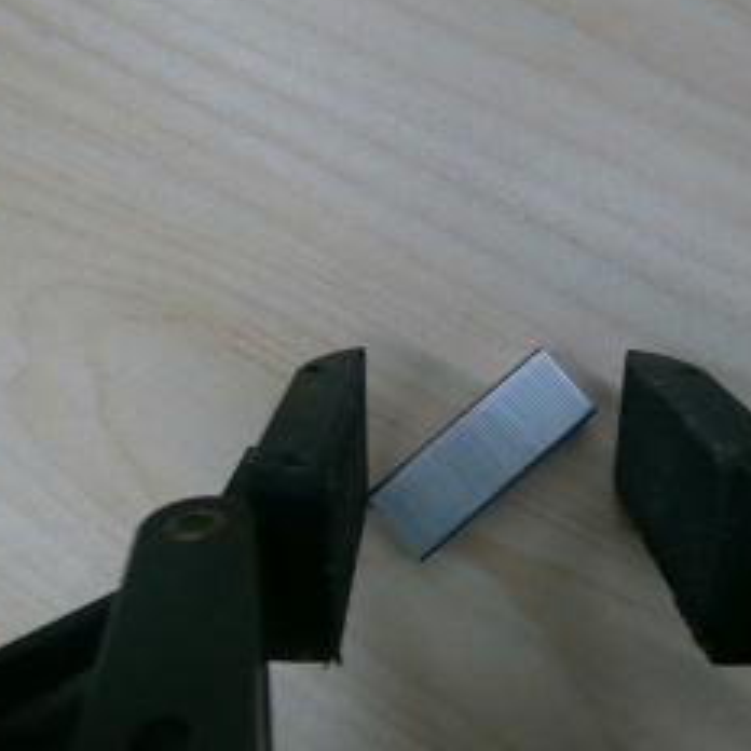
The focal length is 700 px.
1. Tell me the width of the staple strip in the real world.
1: 1.2 cm 2: 2.6 cm
1
2. Length of the staple strip?
1: 1.7 cm 2: 3.4 cm
2
